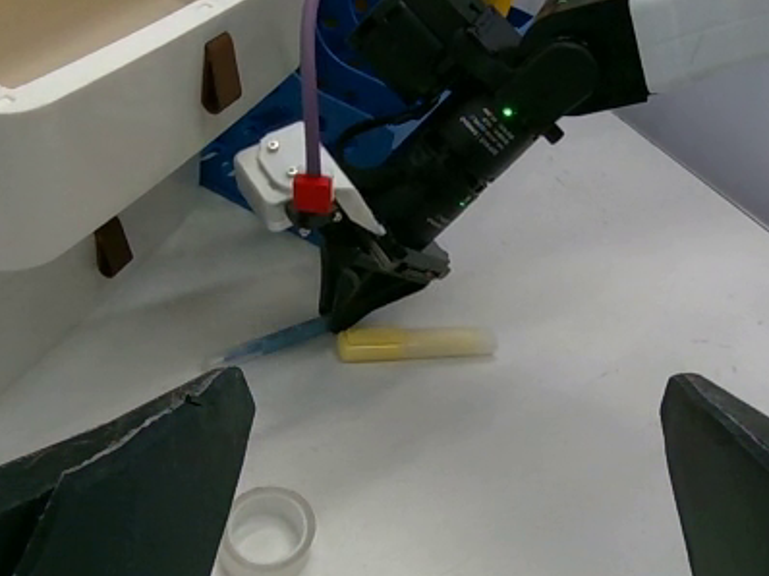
**Question:** If a robot asked for the rightmost of the highlighter at (414, 345) and the tape roll at (267, 532) picked the highlighter at (414, 345), did it make a mistake?
**Answer:** no

**Question:** To make the highlighter at (414, 345) bump the tape roll at (267, 532) by a sideways shove, should the shove go rightward or leftward, as the camera sees it?
**Answer:** leftward

